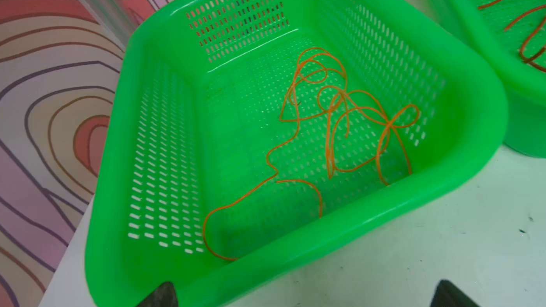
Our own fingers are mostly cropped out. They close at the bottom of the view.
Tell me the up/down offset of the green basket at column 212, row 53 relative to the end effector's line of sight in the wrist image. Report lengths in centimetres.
3 centimeters up
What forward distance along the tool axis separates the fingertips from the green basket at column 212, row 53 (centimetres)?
34 centimeters
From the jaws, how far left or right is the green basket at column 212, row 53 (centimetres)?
13 centimeters to the left
